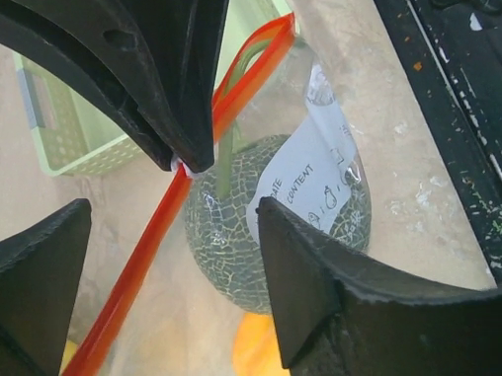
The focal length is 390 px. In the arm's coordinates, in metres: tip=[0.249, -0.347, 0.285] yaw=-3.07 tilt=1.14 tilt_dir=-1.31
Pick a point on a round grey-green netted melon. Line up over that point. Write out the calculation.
Round grey-green netted melon: at (225, 252)
Where the gripper would land: (177, 207)
Offset right in the image ≈ -0.005 m (as if seen from straight overhead; perspective puts the point's pixel right of the landing spot)
Offset up in the image ≈ -0.018 m
Image right, in the arm's axes = (cos(yaw), sin(yaw)) = (cos(-3.07), sin(-3.07)) = (-0.997, -0.072)
Image up, in the arm's axes = (-sin(yaw), cos(yaw)) = (0.072, -0.997)
Move = offset right × image right + offset up × image up = -0.005 × (-0.997, -0.072) + (-0.018) × (0.072, -0.997) = (0.004, 0.018) m
Goal = tip + move = (0.249, -0.347) + (0.004, 0.018) = (0.253, -0.329) m
Length of the move = √(0.004² + 0.018²) = 0.018 m
Lined up before the move (within 0.02 m)? 0.018 < 0.02, so yes
